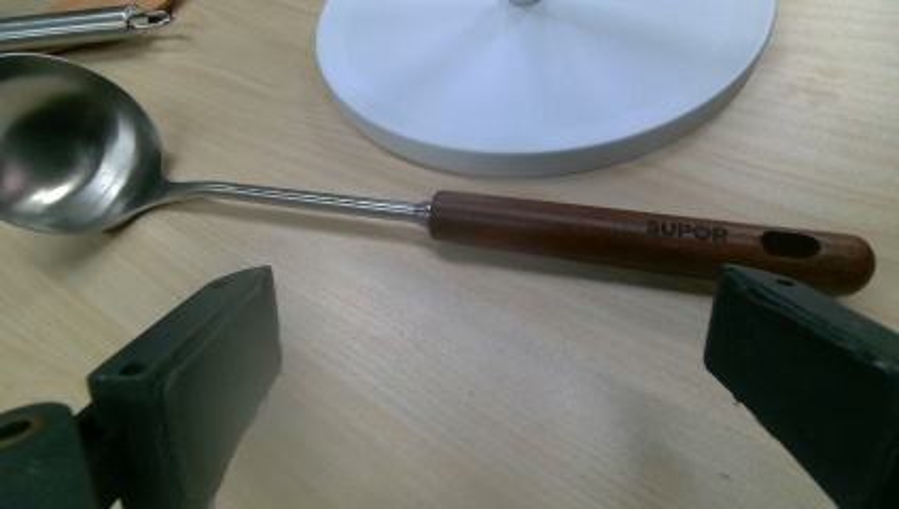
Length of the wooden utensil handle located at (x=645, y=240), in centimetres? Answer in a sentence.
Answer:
In real life, the wooden utensil handle located at (x=645, y=240) is about 12.3 centimetres long.
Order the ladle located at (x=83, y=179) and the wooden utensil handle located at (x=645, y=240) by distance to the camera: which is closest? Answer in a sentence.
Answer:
The ladle located at (x=83, y=179) and the wooden utensil handle located at (x=645, y=240) differ in depth, and the closer of them is the wooden utensil handle.
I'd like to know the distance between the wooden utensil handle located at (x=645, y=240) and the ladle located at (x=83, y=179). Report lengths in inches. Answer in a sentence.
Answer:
From the wooden utensil handle located at (x=645, y=240) to the ladle located at (x=83, y=179) it is 8.3 inches.
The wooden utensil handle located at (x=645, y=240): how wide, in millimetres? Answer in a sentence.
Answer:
A grasp on the wooden utensil handle located at (x=645, y=240) requires a jaw opening of about 16 millimetres.
